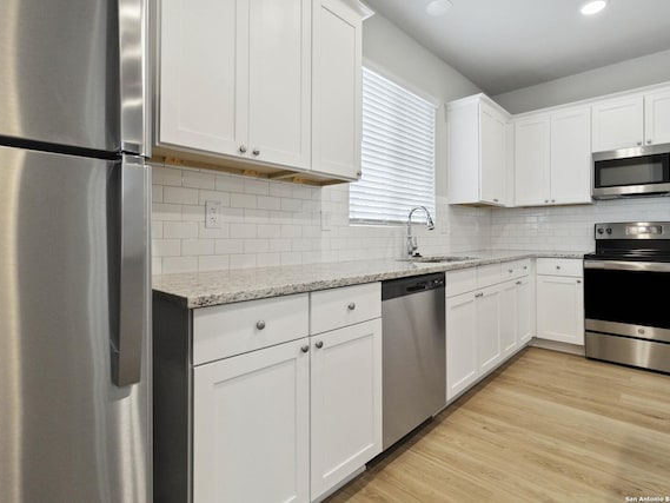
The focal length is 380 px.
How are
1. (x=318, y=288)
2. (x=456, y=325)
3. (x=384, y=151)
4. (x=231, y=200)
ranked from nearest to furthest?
1. (x=318, y=288)
2. (x=231, y=200)
3. (x=456, y=325)
4. (x=384, y=151)

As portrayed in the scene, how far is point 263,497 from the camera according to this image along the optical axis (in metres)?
1.28

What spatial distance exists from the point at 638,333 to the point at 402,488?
257 centimetres

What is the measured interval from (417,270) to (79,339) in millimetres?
1474

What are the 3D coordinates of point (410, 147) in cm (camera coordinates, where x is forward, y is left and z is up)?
(320, -64, 87)

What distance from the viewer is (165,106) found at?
1.40m

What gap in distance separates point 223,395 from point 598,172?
3707mm

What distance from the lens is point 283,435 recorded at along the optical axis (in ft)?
4.40

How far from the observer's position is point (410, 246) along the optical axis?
117 inches

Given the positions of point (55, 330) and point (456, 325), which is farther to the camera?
point (456, 325)

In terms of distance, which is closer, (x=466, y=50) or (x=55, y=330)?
(x=55, y=330)

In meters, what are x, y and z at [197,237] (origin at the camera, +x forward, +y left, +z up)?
(1.80, 0.63, 0.07)

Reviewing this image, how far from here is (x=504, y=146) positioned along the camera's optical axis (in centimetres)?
388

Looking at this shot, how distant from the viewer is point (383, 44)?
9.31ft

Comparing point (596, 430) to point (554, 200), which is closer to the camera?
point (596, 430)

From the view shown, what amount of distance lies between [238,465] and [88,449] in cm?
45

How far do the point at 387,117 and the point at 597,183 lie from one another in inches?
81.6

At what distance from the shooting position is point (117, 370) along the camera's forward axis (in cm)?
94

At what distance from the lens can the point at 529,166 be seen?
3886 mm

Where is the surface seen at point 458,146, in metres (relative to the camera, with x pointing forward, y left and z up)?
(3.53, -1.15, 0.97)

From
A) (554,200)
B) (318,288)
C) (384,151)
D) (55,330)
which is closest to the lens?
(55,330)

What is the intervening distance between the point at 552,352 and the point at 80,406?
3782 mm

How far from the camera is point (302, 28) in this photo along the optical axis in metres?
1.83
